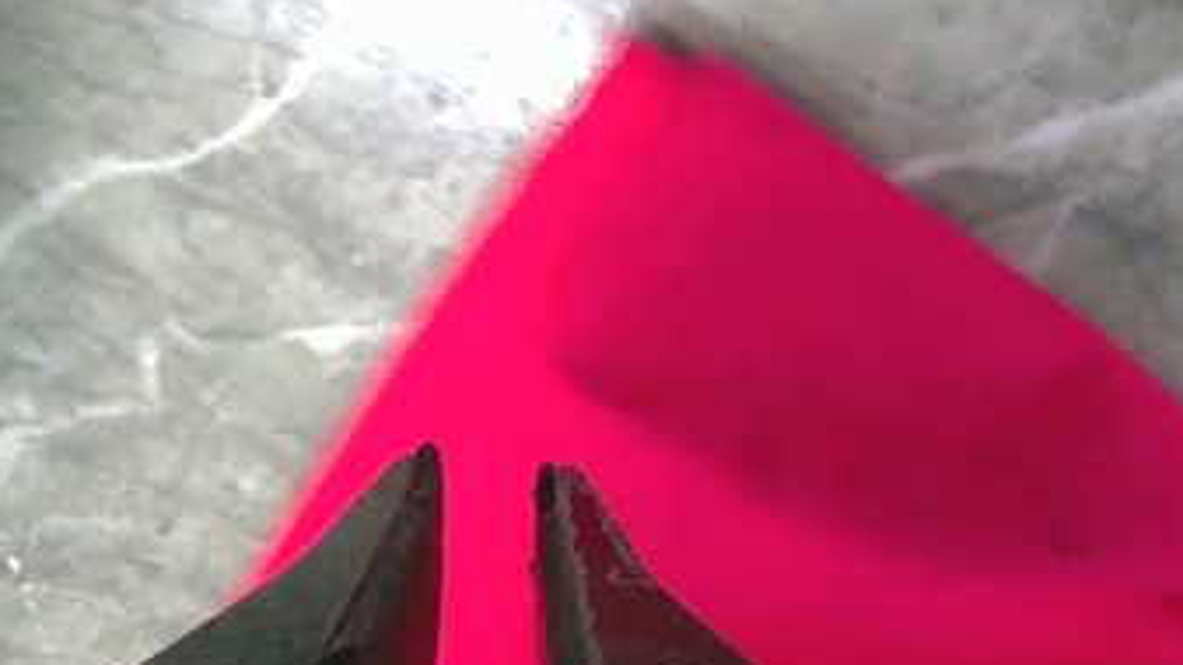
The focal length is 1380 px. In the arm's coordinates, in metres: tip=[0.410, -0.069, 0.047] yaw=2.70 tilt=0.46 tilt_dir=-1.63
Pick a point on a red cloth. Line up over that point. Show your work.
Red cloth: pixel (862, 442)
Where the gripper would land: (532, 387)
Offset right in the image ~ 0.041 m
Offset up in the image ~ -0.002 m
Image right, in the arm's axes = (cos(yaw), sin(yaw)) = (cos(2.70), sin(2.70)) = (-0.904, 0.427)
Image up, in the arm's axes = (-sin(yaw), cos(yaw)) = (-0.427, -0.904)
Move = offset right * image right + offset up * image up = 0.041 * (-0.904, 0.427) + (-0.002) * (-0.427, -0.904) = (-0.036, 0.019) m
Target = tip + move = (0.410, -0.069) + (-0.036, 0.019) = (0.374, -0.050) m
Length of the move = sqrt((-0.036)**2 + 0.019**2) = 0.041 m
Lined up before moving (within 0.02 m)? 0.041 >= 0.02, so no
